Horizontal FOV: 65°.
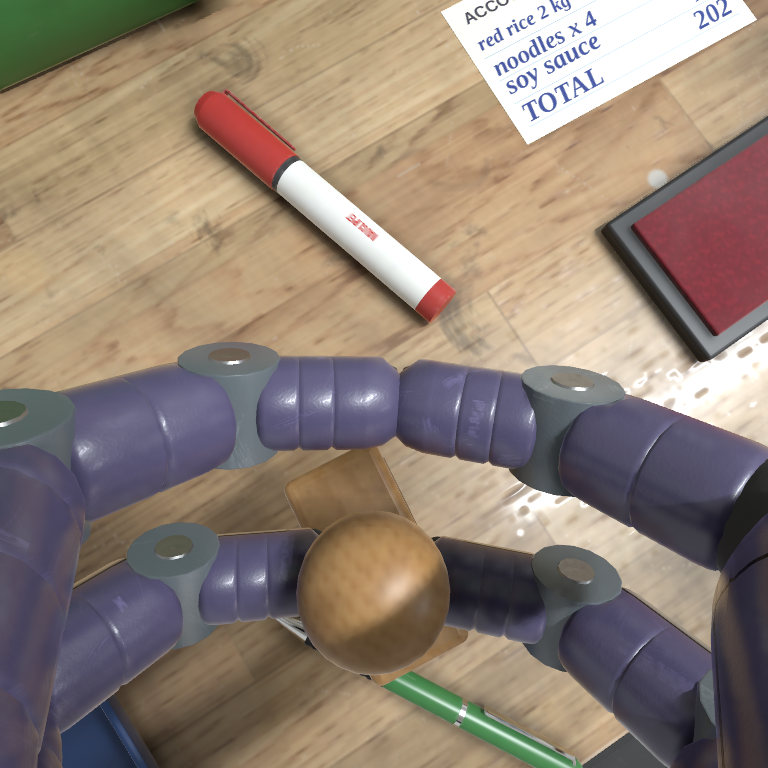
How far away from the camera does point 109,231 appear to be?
259mm

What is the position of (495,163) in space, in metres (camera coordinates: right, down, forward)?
(0.050, -0.099, 0.267)

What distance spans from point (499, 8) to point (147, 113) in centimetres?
16.9

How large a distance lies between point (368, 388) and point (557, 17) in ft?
0.824

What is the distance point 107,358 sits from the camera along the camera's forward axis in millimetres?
251

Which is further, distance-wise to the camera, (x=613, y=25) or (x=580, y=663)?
(x=613, y=25)

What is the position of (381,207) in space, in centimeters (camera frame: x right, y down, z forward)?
(-0.1, -7.8, 26.3)

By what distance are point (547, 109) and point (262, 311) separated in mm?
158

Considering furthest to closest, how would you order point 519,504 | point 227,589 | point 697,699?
point 519,504, point 227,589, point 697,699

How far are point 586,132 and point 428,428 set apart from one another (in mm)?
215

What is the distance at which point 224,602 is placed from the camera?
126mm

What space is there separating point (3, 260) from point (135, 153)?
0.240 feet

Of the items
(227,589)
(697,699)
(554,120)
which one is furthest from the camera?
(554,120)

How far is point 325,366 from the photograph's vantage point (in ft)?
0.378

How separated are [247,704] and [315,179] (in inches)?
8.33

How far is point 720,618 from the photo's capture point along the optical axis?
6.8 centimetres

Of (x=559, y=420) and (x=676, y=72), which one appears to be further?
(x=676, y=72)

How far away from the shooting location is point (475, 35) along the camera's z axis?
0.275 m

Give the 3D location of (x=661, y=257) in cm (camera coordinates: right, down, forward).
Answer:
(11.5, -5.3, 24.8)

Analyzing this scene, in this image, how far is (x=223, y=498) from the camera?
0.799 feet

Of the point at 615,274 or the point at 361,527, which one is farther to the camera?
the point at 615,274

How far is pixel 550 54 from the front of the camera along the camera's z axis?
274 mm

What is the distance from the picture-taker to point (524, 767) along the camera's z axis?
231 mm
